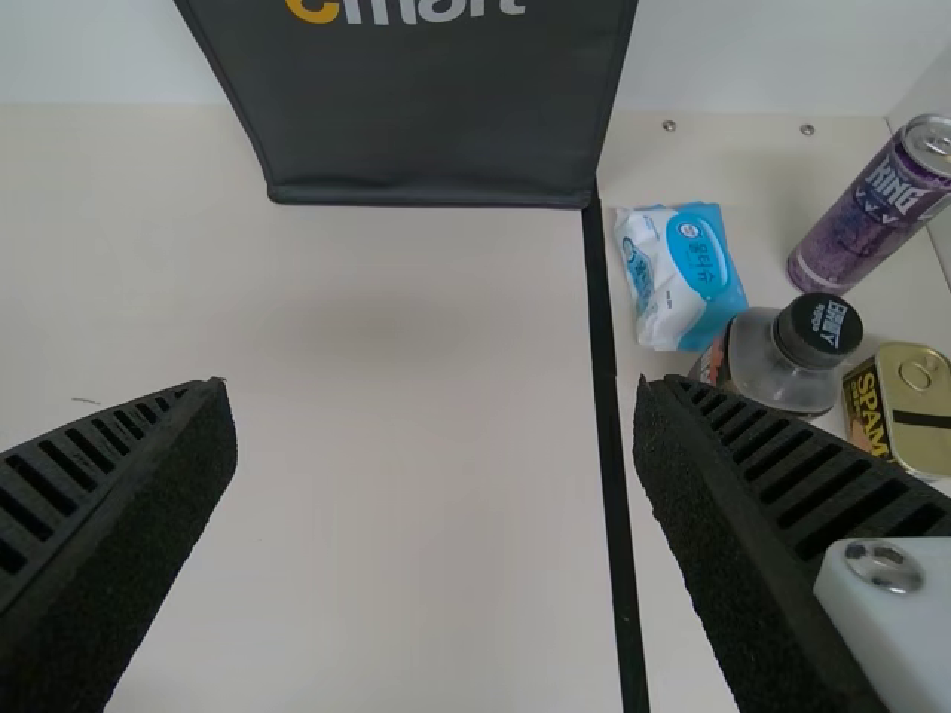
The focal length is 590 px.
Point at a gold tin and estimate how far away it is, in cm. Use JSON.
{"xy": [899, 401], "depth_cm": 41.8}
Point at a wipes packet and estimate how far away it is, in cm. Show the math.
Location: (682, 274)
Opposite edges: (628, 288), (733, 265)
Apparent size = sqrt((733 - 628)^2 + (288 - 265)^2) = 107 px
Actual size: about 8.4 cm
Distance from the camera = focal length * actual size / apparent size = 590 * 8.4 / 107 = 46.3 cm
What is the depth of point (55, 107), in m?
0.580
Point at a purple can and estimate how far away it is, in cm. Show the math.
Location: (868, 216)
Opposite edges: (851, 184), (912, 236)
Apparent size = sqrt((912 - 851)^2 + (236 - 184)^2) = 80 px
Actual size: about 5.6 cm
Distance from the camera = focal length * actual size / apparent size = 590 * 5.6 / 80 = 41.3 cm
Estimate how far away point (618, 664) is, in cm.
38.3
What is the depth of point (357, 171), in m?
0.511
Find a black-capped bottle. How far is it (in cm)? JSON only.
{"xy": [782, 364], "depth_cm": 33.5}
